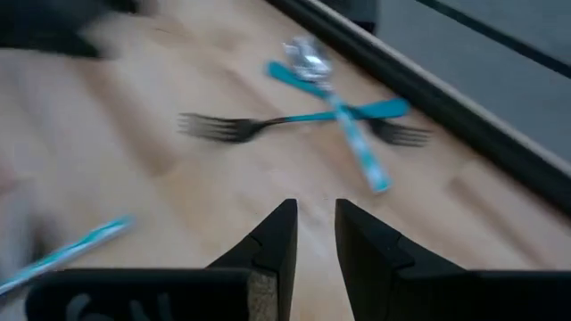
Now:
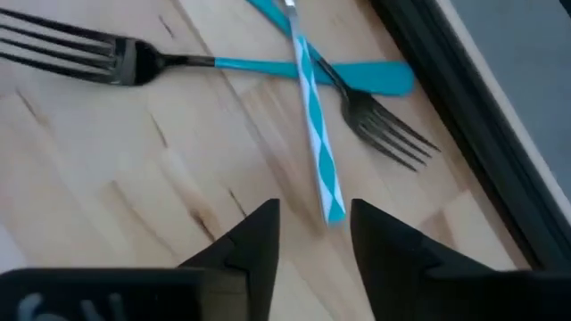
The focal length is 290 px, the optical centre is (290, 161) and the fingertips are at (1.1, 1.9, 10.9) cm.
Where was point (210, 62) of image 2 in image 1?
[283, 121]
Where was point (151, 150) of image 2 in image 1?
[260, 173]
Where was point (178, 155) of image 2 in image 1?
[277, 172]
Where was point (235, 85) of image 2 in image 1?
[300, 130]
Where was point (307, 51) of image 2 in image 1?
[338, 104]
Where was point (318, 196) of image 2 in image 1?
[364, 178]
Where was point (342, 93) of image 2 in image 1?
[365, 121]
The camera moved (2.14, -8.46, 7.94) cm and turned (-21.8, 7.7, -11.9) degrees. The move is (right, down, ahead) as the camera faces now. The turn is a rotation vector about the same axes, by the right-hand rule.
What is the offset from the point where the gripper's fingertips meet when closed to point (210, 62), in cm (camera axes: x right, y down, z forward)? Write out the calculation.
Match in image 1: (283, 121)
Lens distortion: small
Without the rotation = (283, 121) rotated by (21.8, -7.7, 11.9) degrees = (262, -10)
Shift in y = -10 - 62 = -72 px
Pixels from centre = -10 - 161 = -171 px
Depth = (focal length · move down - pixels from centre · move ahead) / shift = (290 · (-8.46) - (-171) · 7.94) / (-72) = (-2453.4 - (-1357.74)) / (-72) = -1095.66 / (-72) = 15.2 cm
Right of the camera = (x - centre x) · depth / focal length = (210 - 290) · 15.2 / 290 = -4.2 cm
Down from the camera = (y - centre y) · depth / focal length = (62 - 161) · 15.2 / 290 = -5.2 cm
From the fingertips = (right, down, depth) - fingertips = (-4.2, -5.2, 15.2) - (1.1, 1.9, 10.9) = (-5.3, -7.1, 4.3) cm
Would the fingertips close on that exact spot? no
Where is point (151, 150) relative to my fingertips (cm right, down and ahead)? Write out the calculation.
Match in image 1: (260, 173)
Lens distortion: small
Without the rotation = (260, 173) rotated by (21.8, -7.7, 11.9) degrees = (227, 47)
Shift in y = 47 - 150 = -103 px
Pixels from centre = 47 - 161 = -114 px
Depth = (focal length · move down - pixels from centre · move ahead) / shift = (290 · (-8.46) - (-114) · 7.94) / (-103) = (-2453.4 - (-905.16)) / (-103) = -1548.24 / (-103) = 15.0 cm
Right of the camera = (x - centre x) · depth / focal length = (151 - 290) · 15.0 / 290 = -7.2 cm
Down from the camera = (y - centre y) · depth / focal length = (150 - 161) · 15.0 / 290 = -0.6 cm
From the fingertips = (right, down, depth) - fingertips = (-7.2, -0.6, 15.0) - (1.1, 1.9, 10.9) = (-8.3, -2.5, 4.1) cm
Would the fingertips close on that exact spot? no
